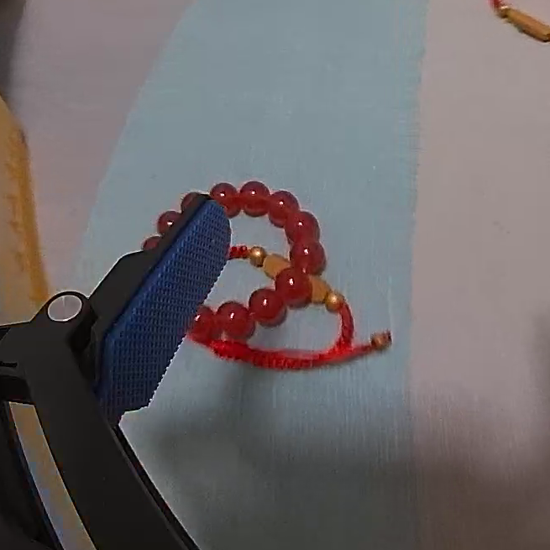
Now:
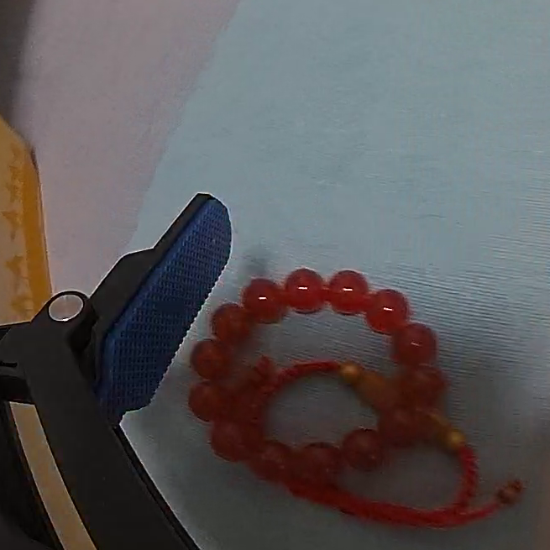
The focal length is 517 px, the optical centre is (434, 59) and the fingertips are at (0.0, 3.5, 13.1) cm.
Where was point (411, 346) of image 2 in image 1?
[299, 228]
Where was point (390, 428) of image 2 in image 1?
[285, 291]
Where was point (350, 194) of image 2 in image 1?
[258, 136]
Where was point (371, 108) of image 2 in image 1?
[275, 82]
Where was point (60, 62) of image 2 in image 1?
[41, 72]
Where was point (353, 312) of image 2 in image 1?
[259, 211]
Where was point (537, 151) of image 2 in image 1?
[394, 102]
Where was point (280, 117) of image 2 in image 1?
[210, 93]
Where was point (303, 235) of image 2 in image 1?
[225, 166]
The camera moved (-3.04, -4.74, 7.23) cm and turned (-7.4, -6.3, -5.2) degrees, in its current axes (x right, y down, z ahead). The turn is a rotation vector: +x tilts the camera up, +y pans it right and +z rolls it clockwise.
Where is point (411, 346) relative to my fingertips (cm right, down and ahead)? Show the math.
In image 1: (299, 228)
Lens distortion: too large to triangulate
Estimated depth ≈ 13.6 cm
Right of the camera ≈ -0.7 cm
Down from the camera ≈ 8.5 cm
From the fingertips = (right, down, depth) - fingertips = (-0.7, 8.5, 13.6) - (0.0, 3.5, 13.1) = (-0.7, 5.0, 0.5) cm
Would closing now pinch that exact spot? no
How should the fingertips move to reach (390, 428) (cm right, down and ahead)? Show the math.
In image 1: (285, 291)
Lens distortion: too large to triangulate
Estimated depth ≈ 11.9 cm
Right of the camera ≈ -1.3 cm
Down from the camera ≈ 10.5 cm
From the fingertips = (right, down, depth) - fingertips = (-1.3, 10.5, 11.9) - (0.0, 3.5, 13.1) = (-1.3, 7.0, -1.2) cm
Would closing now pinch that exact spot? no
